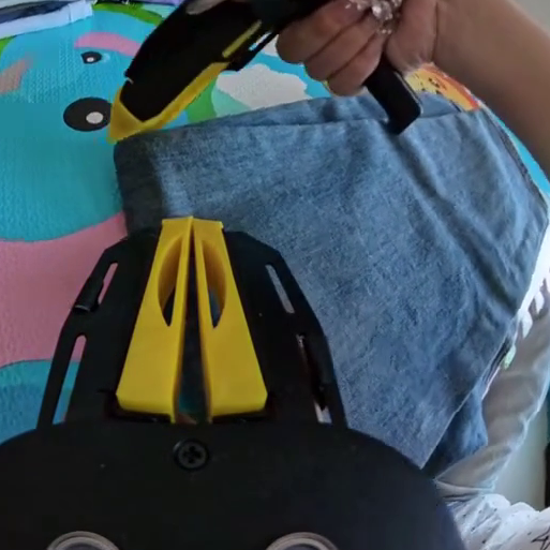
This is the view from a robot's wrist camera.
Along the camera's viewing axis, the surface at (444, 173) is forty centimetres out.
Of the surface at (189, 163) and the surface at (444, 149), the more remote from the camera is the surface at (444, 149).
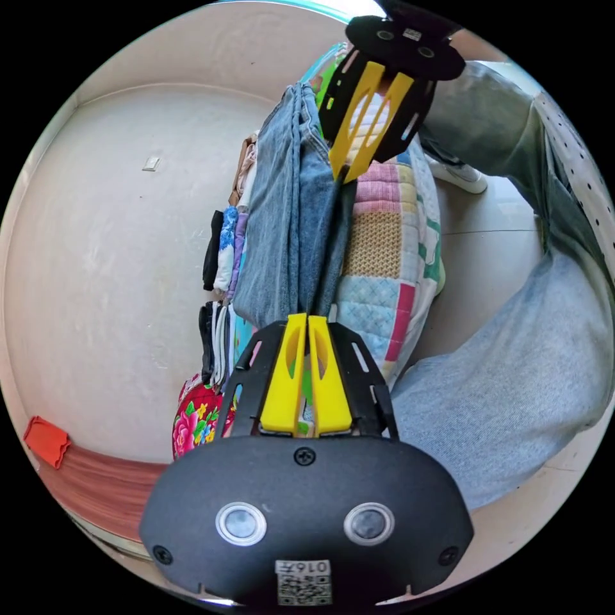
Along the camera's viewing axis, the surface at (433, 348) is seventy-two centimetres out.
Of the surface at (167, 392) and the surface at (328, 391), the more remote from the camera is the surface at (167, 392).
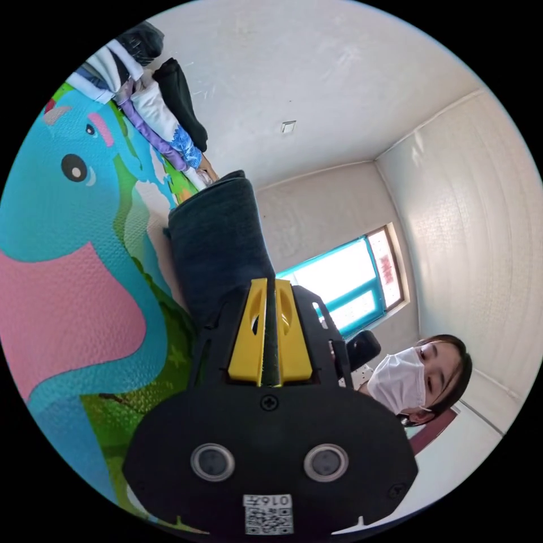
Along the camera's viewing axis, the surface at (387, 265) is two hundred sixty-six centimetres out.
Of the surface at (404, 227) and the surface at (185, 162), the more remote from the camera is the surface at (404, 227).
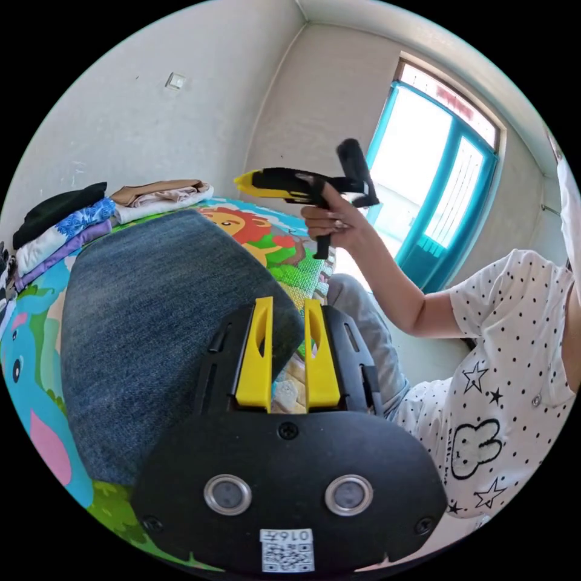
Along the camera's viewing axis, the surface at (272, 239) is fifty-eight centimetres out.
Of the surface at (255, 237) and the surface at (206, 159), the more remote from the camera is the surface at (206, 159).
